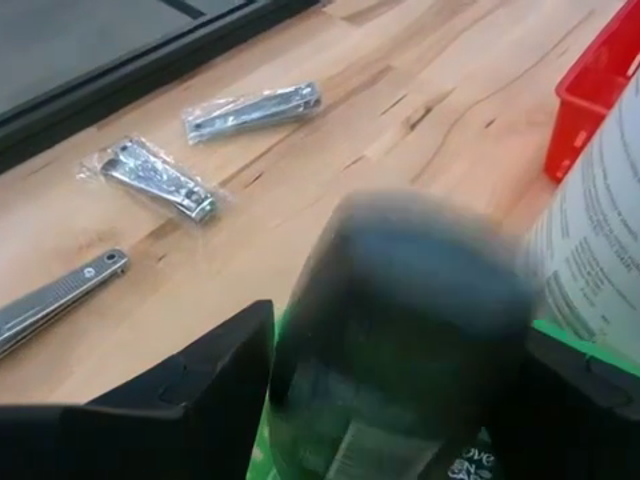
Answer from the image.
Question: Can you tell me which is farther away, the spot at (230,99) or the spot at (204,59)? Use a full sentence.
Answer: Measured from the camera, the farther of the spot at (230,99) and the spot at (204,59) is the spot at (204,59).

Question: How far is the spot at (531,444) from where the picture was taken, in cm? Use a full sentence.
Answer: The spot at (531,444) sits 7.4 cm from the camera.

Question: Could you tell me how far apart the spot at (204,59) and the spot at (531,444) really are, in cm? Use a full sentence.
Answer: The distance of the spot at (204,59) from the spot at (531,444) is about 30.5 cm.

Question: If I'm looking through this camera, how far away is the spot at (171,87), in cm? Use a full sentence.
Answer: Relative to the camera, the spot at (171,87) sits at a depth of 28.8 cm.

